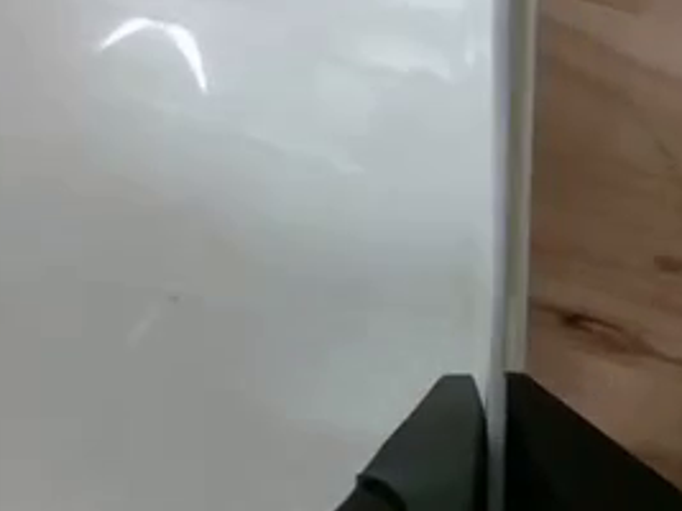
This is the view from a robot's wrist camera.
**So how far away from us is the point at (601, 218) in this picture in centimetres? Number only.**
21.8

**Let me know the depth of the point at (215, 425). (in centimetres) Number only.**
23.8

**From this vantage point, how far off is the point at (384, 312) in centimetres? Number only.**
22.1

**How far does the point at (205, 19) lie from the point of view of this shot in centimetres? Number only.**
21.6

